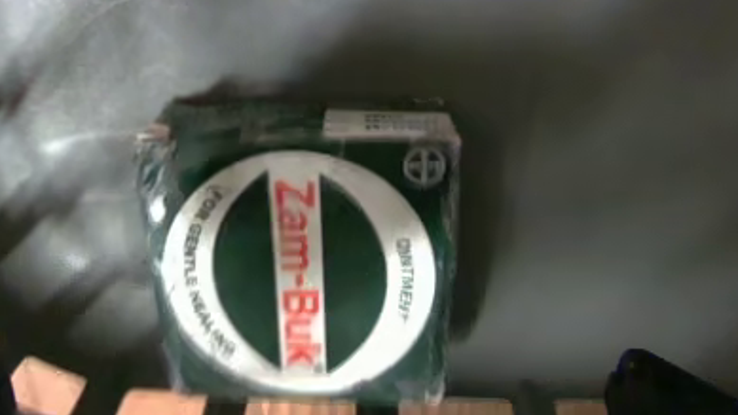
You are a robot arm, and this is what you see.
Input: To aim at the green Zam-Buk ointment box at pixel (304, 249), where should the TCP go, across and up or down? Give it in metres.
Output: Right 0.001 m, then up 0.003 m.
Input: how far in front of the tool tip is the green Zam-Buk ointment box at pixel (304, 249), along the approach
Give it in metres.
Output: 0.034 m.
